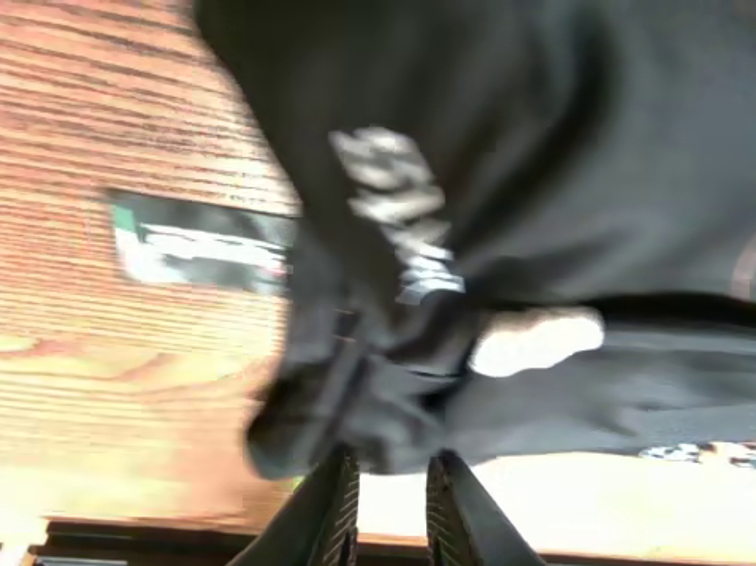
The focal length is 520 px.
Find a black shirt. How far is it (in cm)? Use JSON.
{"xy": [601, 127], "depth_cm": 10.4}
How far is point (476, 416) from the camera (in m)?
0.186
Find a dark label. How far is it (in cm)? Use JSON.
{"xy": [197, 243], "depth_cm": 13.4}
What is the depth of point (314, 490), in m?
0.072
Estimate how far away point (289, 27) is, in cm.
9.3
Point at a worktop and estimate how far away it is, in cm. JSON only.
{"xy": [32, 145], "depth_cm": 11.2}
